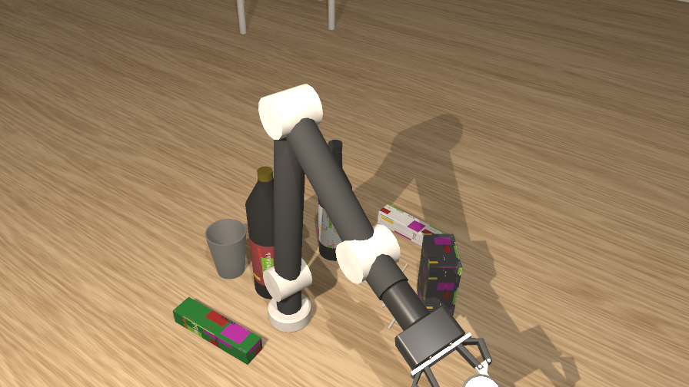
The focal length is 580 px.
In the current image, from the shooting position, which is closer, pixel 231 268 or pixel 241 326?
pixel 241 326

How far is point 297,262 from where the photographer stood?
109.2 centimetres

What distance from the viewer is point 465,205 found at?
1.527m

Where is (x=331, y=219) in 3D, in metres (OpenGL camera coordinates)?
(-0.019, -0.039, -0.872)

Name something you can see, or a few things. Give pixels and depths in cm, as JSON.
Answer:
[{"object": "box", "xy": [439, 272], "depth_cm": 111.6}, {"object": "cup", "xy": [231, 253], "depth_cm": 124.4}]

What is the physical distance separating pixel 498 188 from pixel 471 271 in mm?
349

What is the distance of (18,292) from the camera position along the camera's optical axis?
1260 millimetres

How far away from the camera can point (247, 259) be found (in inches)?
53.22

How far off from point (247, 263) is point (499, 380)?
23.83 inches

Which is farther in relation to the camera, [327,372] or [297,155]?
[327,372]

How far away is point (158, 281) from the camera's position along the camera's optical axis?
1.293 m

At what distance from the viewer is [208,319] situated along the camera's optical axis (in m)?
1.162

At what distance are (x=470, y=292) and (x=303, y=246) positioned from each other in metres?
0.405

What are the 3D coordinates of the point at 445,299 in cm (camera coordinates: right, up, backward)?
(20.4, -21.5, -116.4)

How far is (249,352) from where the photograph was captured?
1.107 meters

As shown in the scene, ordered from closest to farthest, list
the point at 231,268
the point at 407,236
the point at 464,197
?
the point at 231,268 → the point at 407,236 → the point at 464,197

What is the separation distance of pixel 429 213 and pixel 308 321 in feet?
1.543

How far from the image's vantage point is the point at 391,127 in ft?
6.057
